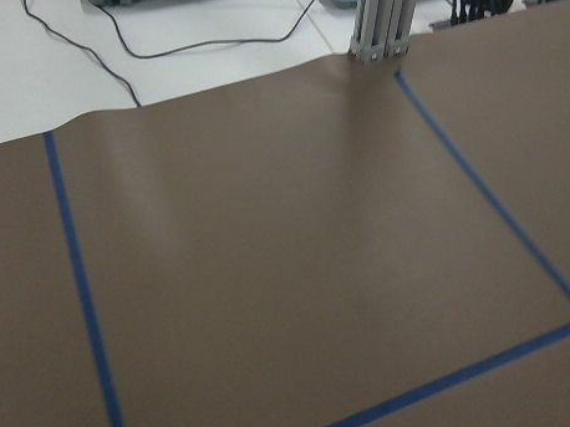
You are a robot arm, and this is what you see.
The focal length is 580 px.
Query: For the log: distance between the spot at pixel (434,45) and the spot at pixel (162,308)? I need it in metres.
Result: Close to 0.459m.
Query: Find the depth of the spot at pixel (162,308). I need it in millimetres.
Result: Depth: 509mm.
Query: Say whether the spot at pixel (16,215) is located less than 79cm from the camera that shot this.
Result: Yes.
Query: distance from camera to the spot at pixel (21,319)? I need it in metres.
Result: Looks like 0.504m.
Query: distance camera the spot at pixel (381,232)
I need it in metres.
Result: Somewhere near 0.554m.
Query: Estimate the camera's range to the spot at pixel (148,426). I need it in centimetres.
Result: I'd estimate 45.4cm.
